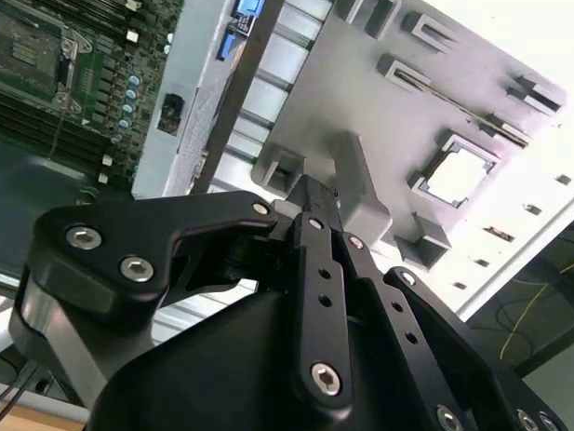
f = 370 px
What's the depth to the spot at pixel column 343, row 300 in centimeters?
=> That's 9.0 centimetres.
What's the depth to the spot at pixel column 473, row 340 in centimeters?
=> That's 10.1 centimetres.
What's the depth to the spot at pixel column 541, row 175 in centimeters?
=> That's 36.4 centimetres.
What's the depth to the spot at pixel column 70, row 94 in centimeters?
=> That's 31.7 centimetres.
